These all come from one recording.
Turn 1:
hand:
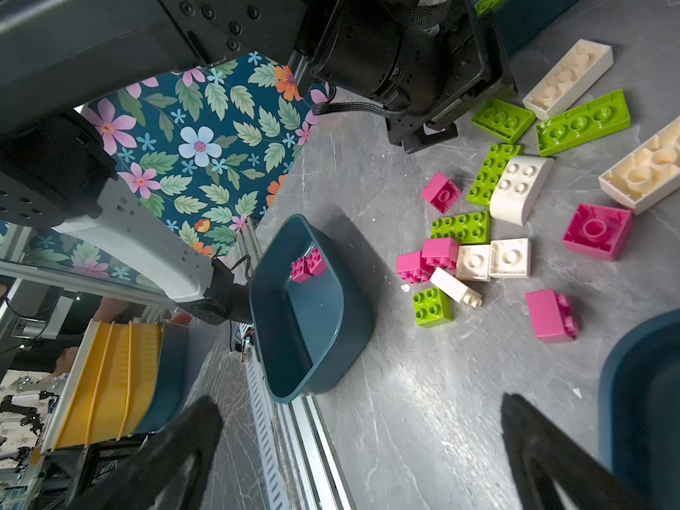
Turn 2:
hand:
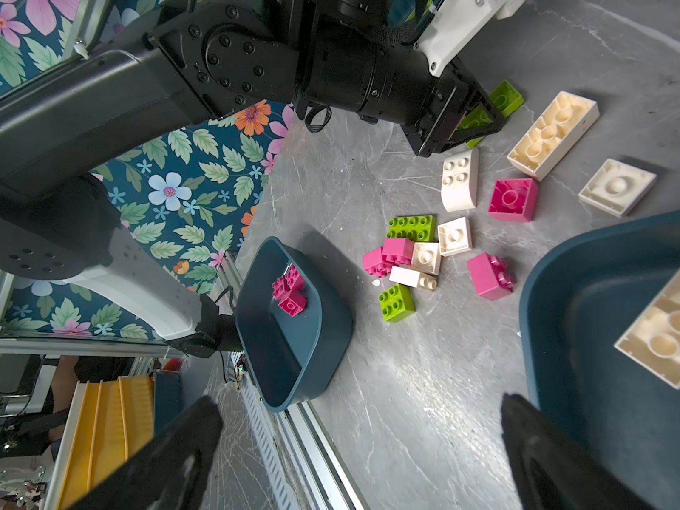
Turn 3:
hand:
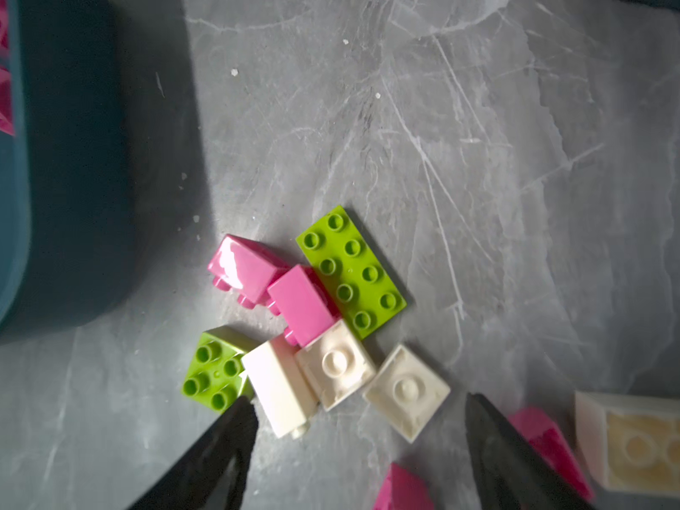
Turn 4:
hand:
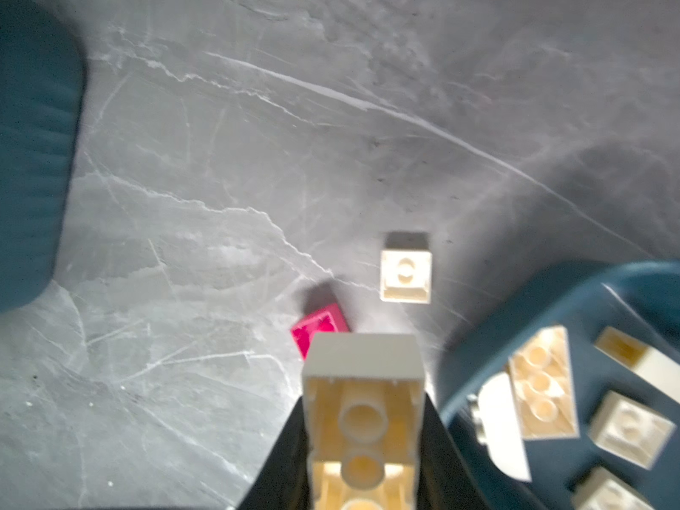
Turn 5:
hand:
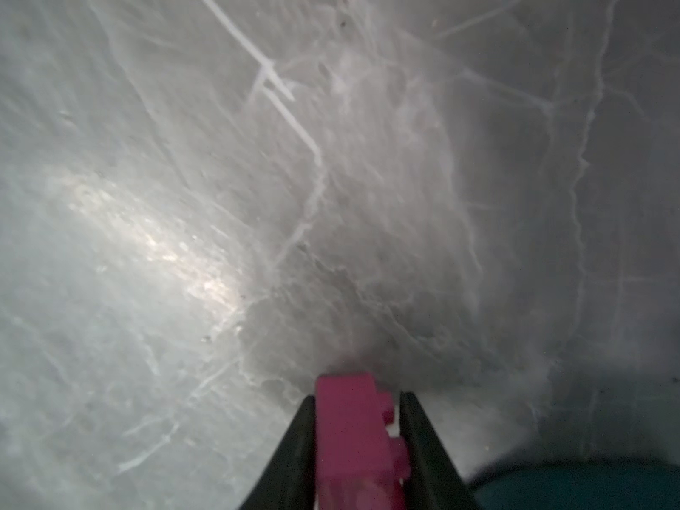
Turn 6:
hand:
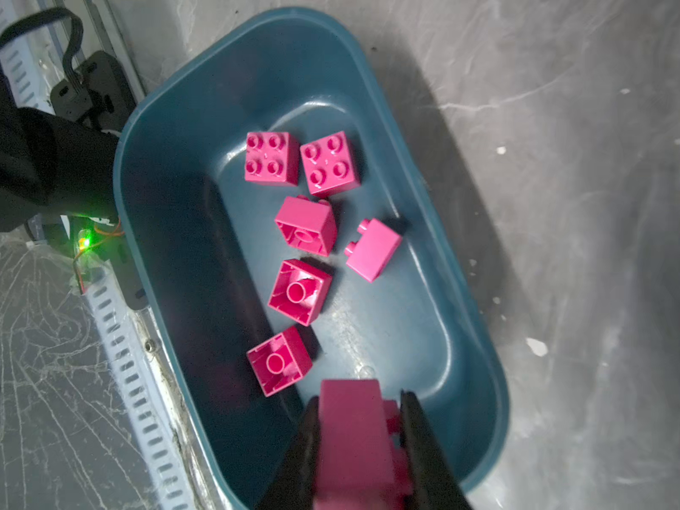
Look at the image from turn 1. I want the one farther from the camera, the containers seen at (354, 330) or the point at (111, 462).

The point at (111, 462)

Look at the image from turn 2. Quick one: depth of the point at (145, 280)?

37.2 centimetres

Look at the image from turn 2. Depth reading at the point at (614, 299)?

19.3 centimetres

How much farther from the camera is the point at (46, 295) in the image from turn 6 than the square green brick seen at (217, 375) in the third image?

13.1 centimetres

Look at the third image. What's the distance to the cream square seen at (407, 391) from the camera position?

14.8 centimetres

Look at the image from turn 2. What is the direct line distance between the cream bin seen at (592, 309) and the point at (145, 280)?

46.1 centimetres

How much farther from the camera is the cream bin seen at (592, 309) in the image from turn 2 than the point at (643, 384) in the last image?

3.8 centimetres

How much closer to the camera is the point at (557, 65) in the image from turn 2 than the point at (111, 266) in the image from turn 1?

48.9 centimetres

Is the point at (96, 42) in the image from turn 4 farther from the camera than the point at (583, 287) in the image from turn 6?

Yes

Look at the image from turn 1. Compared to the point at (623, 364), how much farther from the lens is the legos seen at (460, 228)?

15.4 centimetres

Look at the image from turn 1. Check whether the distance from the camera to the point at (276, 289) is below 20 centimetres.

No

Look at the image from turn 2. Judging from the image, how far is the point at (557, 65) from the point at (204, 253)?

83.9 centimetres

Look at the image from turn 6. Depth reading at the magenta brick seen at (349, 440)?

7.6 centimetres

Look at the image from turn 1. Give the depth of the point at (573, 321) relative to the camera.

19.2 centimetres

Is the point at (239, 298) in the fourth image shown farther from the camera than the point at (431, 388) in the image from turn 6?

Yes

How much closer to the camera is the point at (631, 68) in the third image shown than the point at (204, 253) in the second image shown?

68.6 centimetres

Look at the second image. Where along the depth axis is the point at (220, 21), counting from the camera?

16.9 centimetres

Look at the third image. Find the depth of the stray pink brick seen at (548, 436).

12.4 centimetres

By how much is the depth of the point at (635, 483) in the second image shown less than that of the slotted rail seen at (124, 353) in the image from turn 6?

9.6 centimetres

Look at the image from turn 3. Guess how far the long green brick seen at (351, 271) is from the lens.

15.8 centimetres

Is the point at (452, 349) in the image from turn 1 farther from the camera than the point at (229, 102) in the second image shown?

Yes

